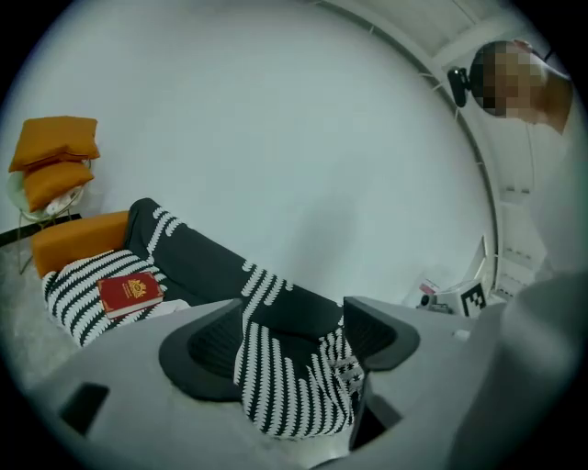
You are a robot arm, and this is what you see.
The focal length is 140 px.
Prompt: Is the surface at (x=226, y=181) farther from the camera than the surface at (x=391, y=251), or is it the other way around? Use a full sentence.
Response: Looking at the surface at (x=226, y=181) and the surface at (x=391, y=251), the one further back is the surface at (x=391, y=251).

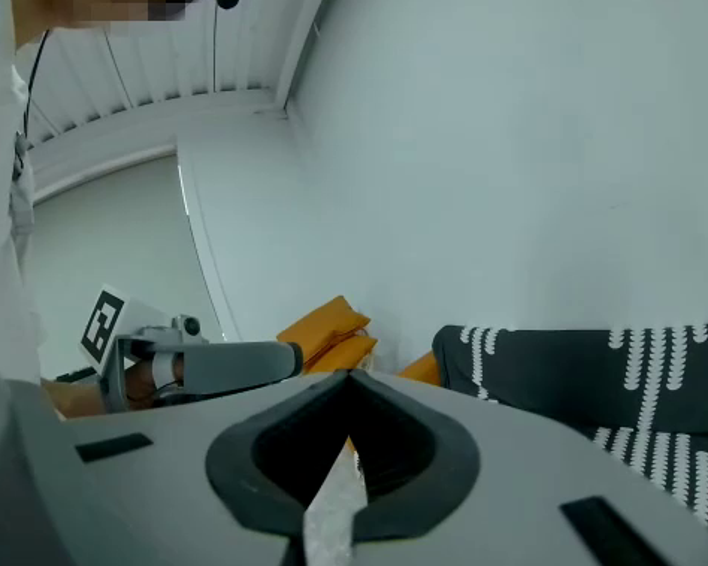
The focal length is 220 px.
Prompt: Is the surface at (x=333, y=268) farther from the camera than the surface at (x=415, y=226), or is it the other way around? Use a full sentence.
Response: Looking at the surface at (x=333, y=268) and the surface at (x=415, y=226), the one further back is the surface at (x=333, y=268).

